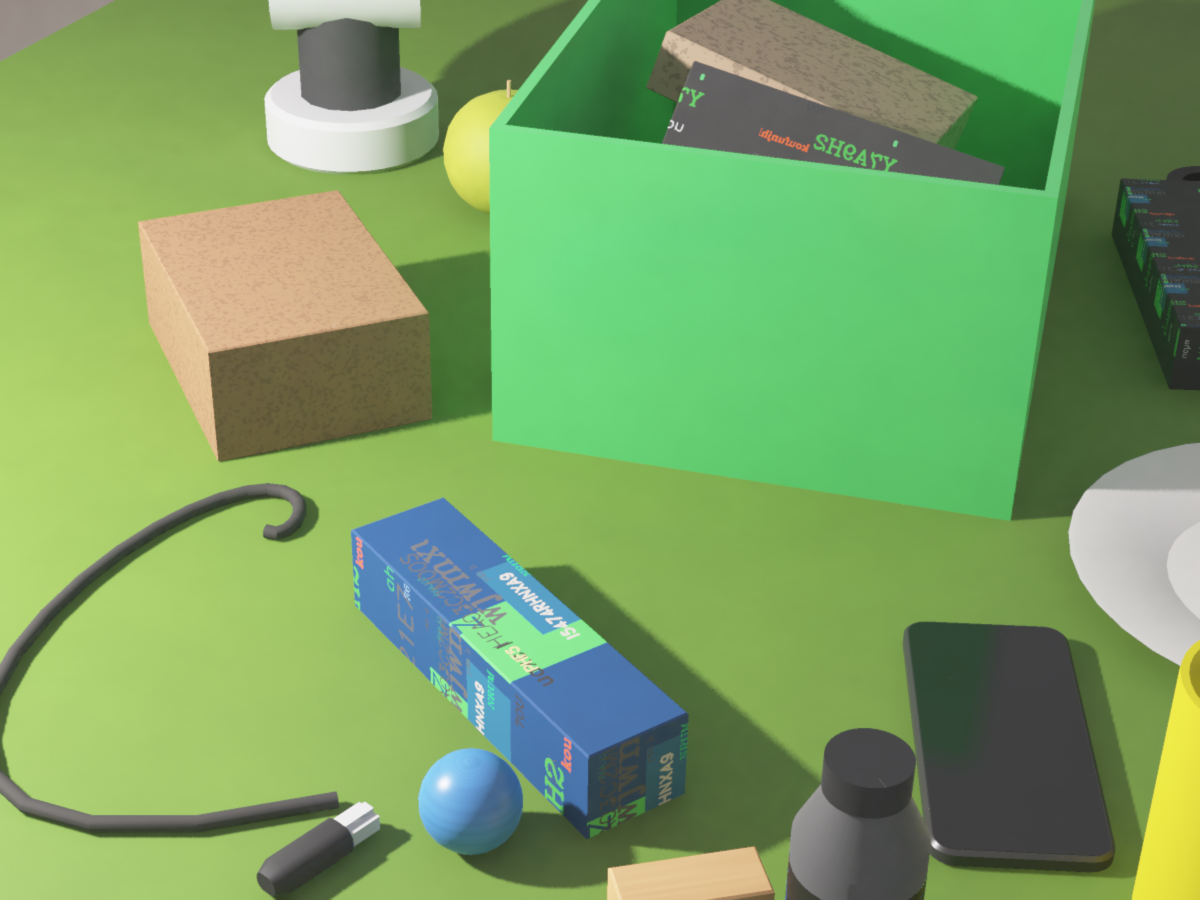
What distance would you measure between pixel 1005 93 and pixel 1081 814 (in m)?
0.596

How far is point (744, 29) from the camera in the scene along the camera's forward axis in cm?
115.3

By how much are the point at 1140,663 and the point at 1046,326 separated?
306 millimetres

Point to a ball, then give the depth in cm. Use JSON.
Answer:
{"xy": [471, 801], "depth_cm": 77.4}

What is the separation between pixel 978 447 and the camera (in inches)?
38.67

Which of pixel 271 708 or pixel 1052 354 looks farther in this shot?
pixel 1052 354

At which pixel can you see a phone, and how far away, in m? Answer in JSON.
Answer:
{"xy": [1004, 749], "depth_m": 0.843}

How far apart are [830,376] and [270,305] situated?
11.07 inches

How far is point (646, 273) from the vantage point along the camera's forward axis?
980 mm

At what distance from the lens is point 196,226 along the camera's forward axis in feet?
3.645

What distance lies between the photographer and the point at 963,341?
0.956 m

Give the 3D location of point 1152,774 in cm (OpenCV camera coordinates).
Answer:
(22.4, 13.2, 84.4)

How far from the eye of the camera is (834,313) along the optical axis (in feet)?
3.167

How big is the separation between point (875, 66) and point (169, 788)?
596 millimetres

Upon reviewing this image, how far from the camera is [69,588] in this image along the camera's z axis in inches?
36.52

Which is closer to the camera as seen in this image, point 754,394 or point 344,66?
point 754,394

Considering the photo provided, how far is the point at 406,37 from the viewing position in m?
1.524

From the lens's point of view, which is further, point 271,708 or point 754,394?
point 754,394

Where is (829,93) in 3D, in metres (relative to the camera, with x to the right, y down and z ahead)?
(0.122, -0.190, 1.108)
